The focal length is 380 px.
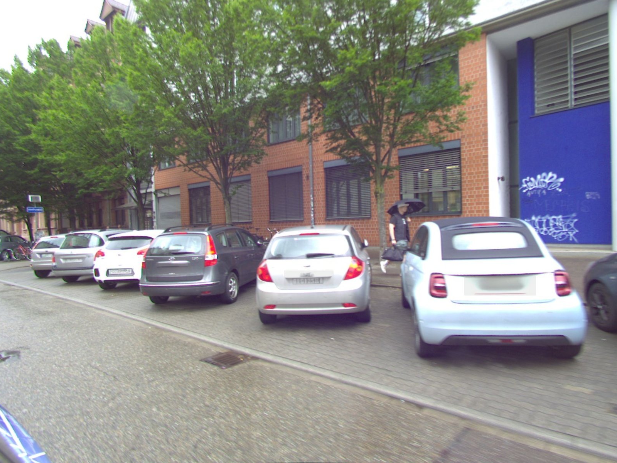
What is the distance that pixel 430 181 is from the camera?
546 inches

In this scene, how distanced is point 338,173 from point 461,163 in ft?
17.2

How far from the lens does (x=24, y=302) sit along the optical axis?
29.5ft

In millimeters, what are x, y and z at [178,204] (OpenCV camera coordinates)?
(-8409, -1691, 25010)

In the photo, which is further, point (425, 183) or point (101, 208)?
point (101, 208)

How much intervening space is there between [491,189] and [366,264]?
902cm

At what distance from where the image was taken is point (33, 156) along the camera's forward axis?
2376cm

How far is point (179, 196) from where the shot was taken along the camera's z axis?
24909 mm

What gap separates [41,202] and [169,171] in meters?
8.63

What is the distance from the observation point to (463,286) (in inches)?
155

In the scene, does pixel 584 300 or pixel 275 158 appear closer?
pixel 584 300

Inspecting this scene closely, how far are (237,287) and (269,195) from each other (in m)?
11.9

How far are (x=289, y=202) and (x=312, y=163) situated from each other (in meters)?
2.33

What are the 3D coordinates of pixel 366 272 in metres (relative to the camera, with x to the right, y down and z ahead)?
(0.83, 0.57, 5.54)

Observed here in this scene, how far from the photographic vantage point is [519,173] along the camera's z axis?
16.0m

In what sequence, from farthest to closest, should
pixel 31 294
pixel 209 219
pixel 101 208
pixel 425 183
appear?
pixel 101 208 > pixel 209 219 > pixel 425 183 > pixel 31 294

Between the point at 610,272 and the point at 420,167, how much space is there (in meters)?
10.0

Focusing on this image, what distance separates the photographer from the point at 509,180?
14530mm

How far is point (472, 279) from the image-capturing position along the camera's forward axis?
377cm

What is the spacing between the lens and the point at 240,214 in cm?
2089

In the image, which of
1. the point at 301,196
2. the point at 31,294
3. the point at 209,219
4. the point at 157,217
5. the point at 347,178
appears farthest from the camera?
the point at 157,217

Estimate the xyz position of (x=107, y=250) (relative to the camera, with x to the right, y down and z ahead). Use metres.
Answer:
(-4.93, 0.44, 9.50)
